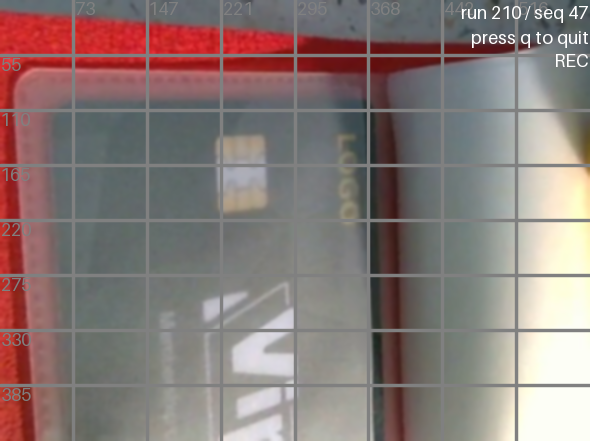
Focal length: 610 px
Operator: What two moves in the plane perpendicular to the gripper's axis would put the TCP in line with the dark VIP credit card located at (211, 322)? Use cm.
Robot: 1.3 centimeters left and 1.2 centimeters up.
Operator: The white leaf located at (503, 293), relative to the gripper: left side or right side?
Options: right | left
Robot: right
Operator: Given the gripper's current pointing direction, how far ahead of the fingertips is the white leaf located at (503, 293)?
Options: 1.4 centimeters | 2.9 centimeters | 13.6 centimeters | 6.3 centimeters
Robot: 1.4 centimeters
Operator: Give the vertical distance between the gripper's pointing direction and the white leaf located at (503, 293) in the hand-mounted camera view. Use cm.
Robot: 0.5 centimeters up.
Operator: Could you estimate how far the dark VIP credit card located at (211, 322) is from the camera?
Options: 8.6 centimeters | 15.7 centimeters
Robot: 8.6 centimeters
